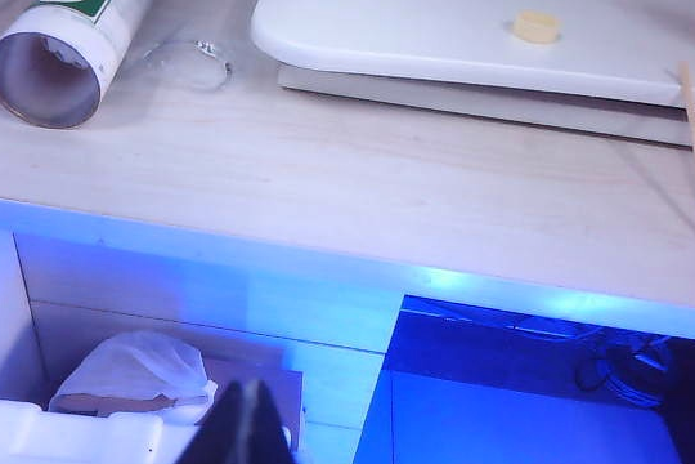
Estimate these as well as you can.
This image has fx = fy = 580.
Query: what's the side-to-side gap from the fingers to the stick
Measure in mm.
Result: Right by 276 mm.
